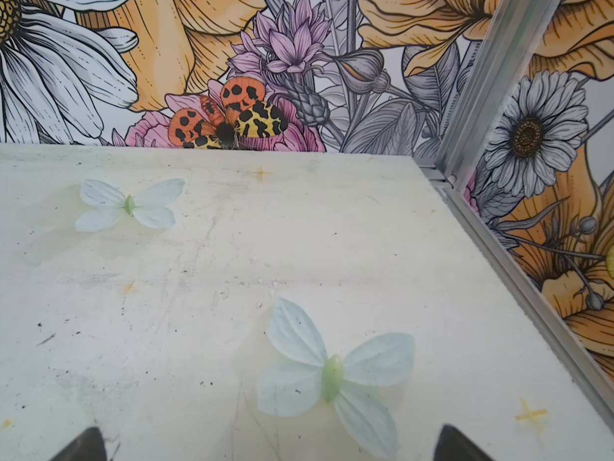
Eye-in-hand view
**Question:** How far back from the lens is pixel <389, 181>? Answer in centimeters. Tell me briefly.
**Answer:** Pixel <389, 181> sits 40 centimeters from the camera.

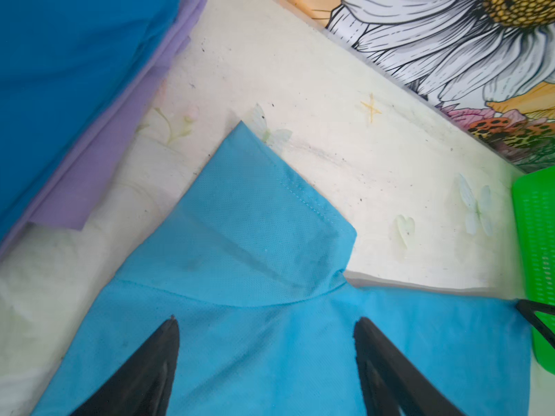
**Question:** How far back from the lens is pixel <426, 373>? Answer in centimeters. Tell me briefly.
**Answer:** Pixel <426, 373> sits 26 centimeters from the camera.

